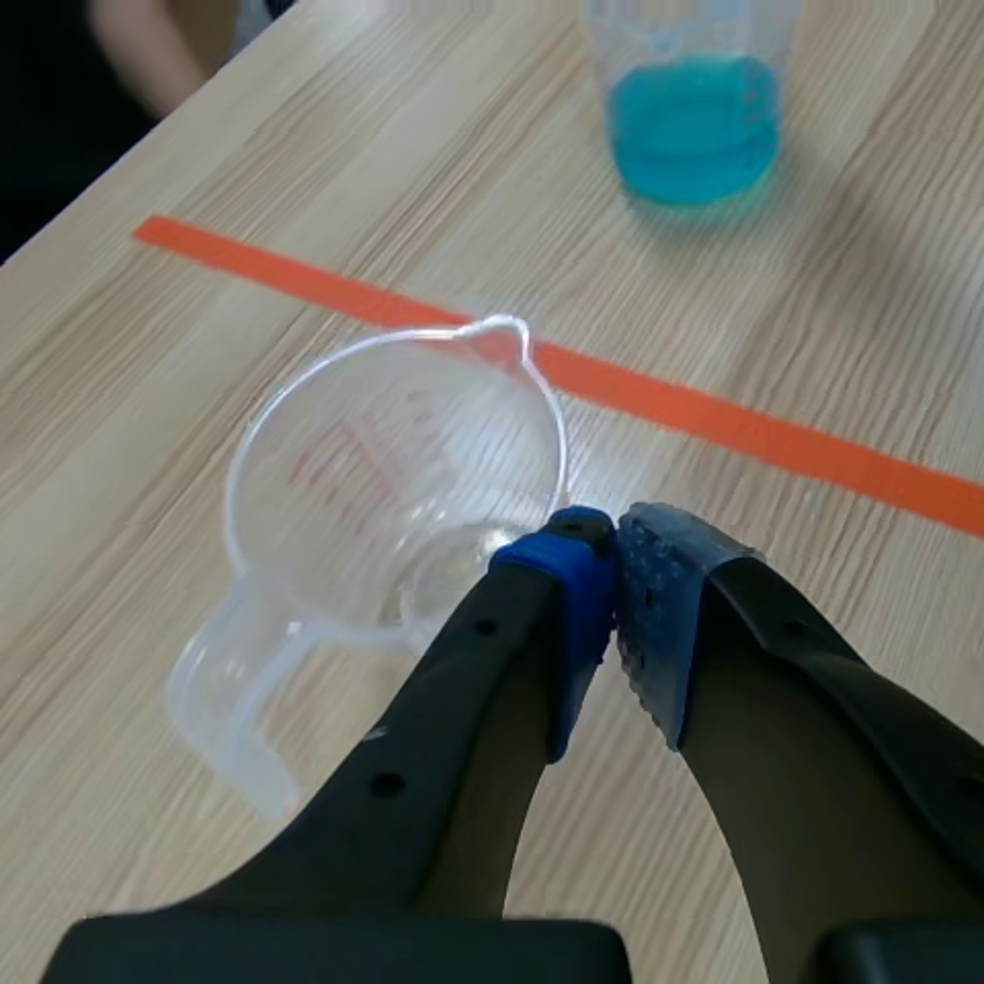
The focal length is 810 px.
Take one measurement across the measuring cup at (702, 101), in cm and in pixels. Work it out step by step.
Actual span ≈ 7.5 cm
Edges: (605, 101), (782, 101)
Span in the image = 782 - 605 = 177 px
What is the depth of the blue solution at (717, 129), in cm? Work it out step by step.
Actual span ≈ 7.4 cm
Edges: (609, 129), (780, 129)
Span in the image = 780 - 609 = 171 px
Distance = focal length × actual span / span in the image = 810 × 7.4 / 171 = 35.1 cm
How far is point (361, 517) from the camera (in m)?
0.276
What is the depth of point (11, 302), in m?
0.424
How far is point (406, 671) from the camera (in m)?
0.275
